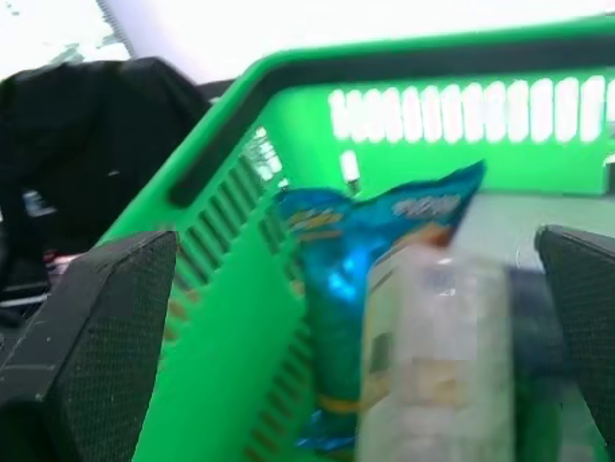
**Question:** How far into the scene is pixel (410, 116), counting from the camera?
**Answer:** Around 31.7 centimeters

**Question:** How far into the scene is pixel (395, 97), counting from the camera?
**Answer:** Around 31.3 centimeters

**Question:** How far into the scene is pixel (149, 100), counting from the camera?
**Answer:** Around 78.7 centimeters

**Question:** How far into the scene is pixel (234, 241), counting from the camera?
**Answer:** Around 32.3 centimeters

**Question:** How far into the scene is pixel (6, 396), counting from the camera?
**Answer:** Around 5.8 centimeters

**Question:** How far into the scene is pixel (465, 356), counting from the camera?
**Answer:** Around 22.6 centimeters

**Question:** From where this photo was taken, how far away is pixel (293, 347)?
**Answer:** Around 36.4 centimeters

